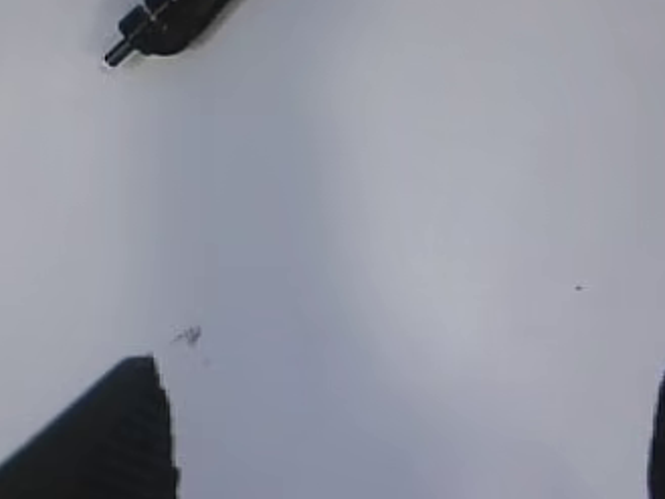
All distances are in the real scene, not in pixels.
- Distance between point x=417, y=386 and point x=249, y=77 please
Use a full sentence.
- The estimated distance from point x=249, y=77 to point x=417, y=386 is 10.2cm.
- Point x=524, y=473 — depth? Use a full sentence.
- From the viewpoint of this photo, point x=524, y=473 is 30.0cm away.
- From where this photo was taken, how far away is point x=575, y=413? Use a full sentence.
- Point x=575, y=413 lies at roughly 29.4cm from the camera.
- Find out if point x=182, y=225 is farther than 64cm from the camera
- No.
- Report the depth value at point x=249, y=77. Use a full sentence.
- The camera sees point x=249, y=77 at a depth of 26.9cm.
